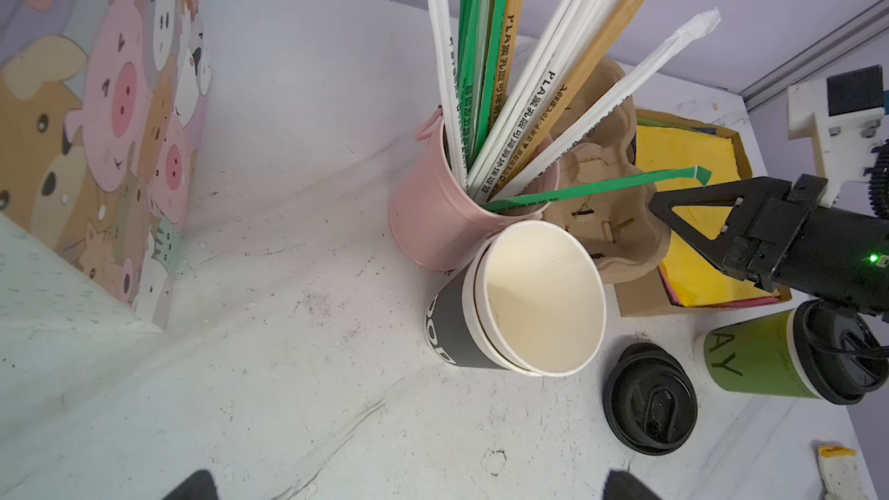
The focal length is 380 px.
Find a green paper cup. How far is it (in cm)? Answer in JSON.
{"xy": [757, 355], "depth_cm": 37.7}
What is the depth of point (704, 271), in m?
0.405
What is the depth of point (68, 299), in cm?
16.3
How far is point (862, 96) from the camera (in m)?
0.253
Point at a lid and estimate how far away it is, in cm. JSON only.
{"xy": [651, 407], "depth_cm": 36.1}
